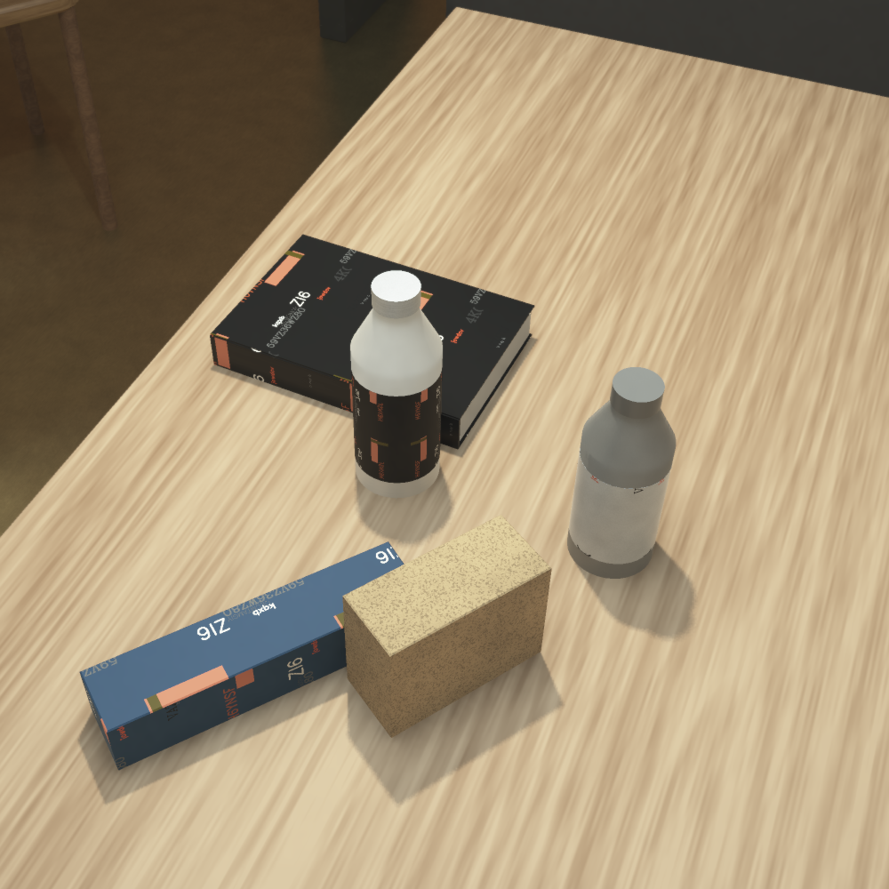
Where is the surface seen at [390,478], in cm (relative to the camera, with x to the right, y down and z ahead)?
(-3.6, 2.3, 83.7)

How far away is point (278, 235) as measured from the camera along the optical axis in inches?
41.53

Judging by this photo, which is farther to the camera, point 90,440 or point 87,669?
point 90,440

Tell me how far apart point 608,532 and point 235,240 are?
5.496 ft

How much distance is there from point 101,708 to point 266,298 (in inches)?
14.62

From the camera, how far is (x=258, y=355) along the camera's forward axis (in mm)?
911

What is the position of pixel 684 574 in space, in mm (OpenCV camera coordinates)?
(154, 84, 809)

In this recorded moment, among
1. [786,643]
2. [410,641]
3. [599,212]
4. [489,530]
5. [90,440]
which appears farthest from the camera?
[599,212]

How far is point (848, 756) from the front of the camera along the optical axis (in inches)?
28.30

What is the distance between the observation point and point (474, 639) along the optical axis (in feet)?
2.314

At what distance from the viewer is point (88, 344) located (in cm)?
210.9

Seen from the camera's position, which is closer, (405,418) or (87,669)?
(87,669)

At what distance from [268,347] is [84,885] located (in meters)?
0.399

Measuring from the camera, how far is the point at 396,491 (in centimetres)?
84.5

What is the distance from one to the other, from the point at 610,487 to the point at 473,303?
254 mm

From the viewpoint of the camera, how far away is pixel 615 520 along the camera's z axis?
0.766 metres

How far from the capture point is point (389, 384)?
0.776 meters

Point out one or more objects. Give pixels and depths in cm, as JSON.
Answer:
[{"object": "book", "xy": [330, 306], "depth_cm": 94.5}]
